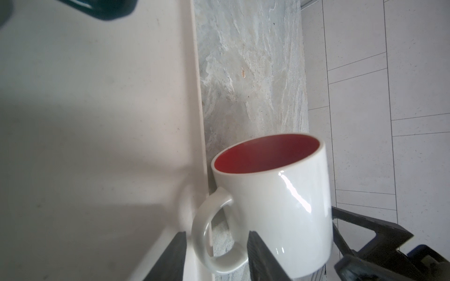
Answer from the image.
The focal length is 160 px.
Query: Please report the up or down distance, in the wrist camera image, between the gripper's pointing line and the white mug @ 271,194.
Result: Shift 0.6 inches up to line up.
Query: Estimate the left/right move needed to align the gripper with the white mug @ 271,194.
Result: Roughly 1.4 inches to the right for the white mug @ 271,194.
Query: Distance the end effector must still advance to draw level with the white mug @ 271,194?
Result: 0.7 inches or so.
